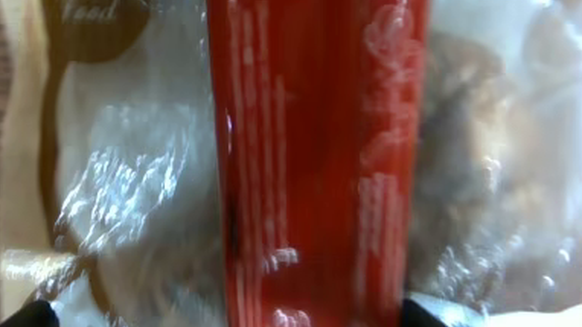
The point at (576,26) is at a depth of 91 millimeters.
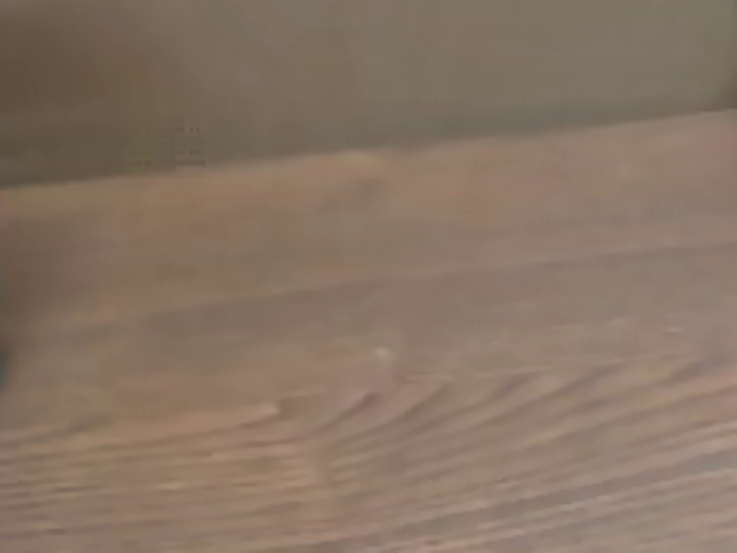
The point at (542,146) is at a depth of 585 millimeters.
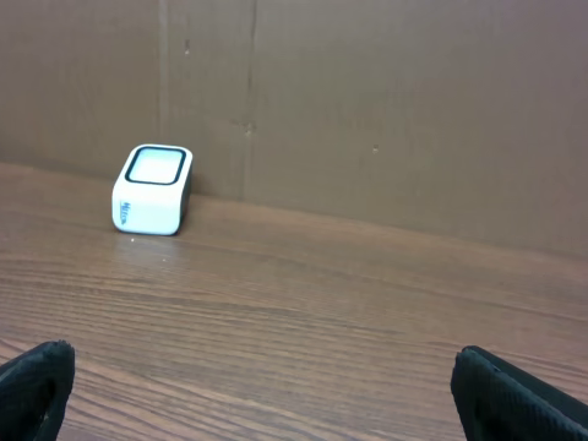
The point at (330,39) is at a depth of 532 millimeters.
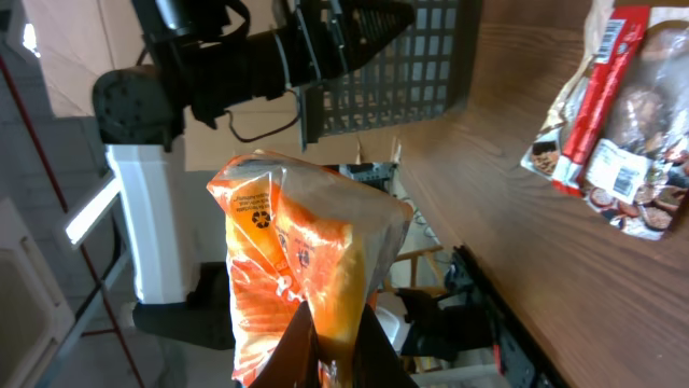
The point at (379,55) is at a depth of 507 millimeters.
